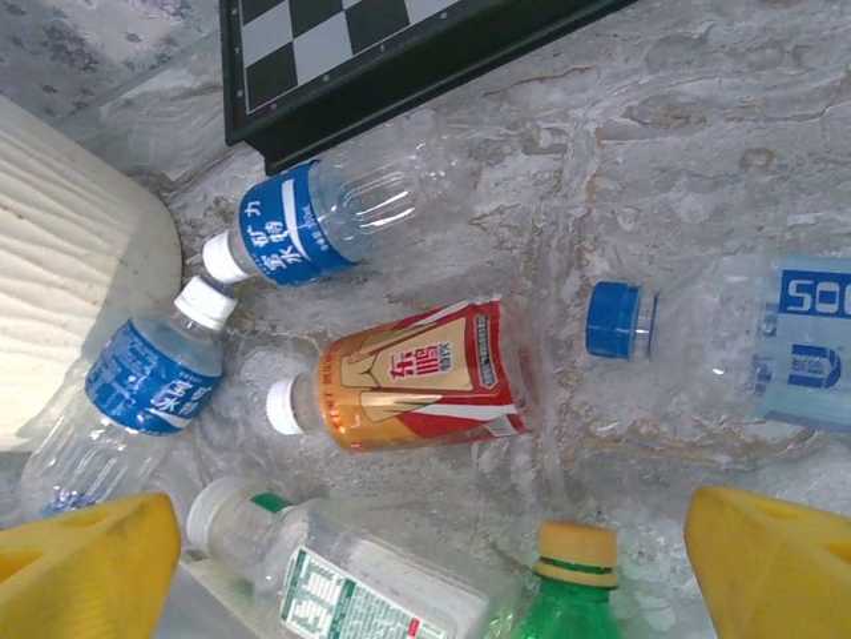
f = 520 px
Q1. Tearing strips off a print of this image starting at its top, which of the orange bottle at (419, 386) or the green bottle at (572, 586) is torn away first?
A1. The orange bottle

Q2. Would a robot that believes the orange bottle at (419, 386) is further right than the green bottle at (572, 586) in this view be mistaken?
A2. Yes

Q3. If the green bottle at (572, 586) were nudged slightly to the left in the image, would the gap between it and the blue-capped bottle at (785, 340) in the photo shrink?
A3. No

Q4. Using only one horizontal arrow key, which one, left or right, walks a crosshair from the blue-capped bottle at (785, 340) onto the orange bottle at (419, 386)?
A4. Left

